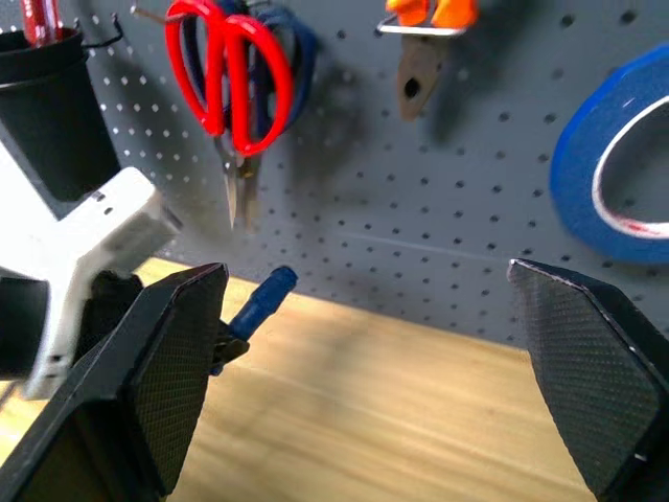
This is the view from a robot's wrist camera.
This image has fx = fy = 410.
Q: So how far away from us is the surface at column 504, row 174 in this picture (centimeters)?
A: 27.2 cm
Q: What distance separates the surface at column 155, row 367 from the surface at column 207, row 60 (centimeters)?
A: 21.9 cm
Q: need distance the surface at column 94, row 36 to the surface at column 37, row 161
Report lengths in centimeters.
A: 11.5 cm
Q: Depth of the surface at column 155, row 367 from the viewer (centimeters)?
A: 6.4 cm
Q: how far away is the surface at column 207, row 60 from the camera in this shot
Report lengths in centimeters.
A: 23.7 cm
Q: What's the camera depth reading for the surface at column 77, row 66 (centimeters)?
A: 29.1 cm
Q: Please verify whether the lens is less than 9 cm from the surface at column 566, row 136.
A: No
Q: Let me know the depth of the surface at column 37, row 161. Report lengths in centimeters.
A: 31.9 cm
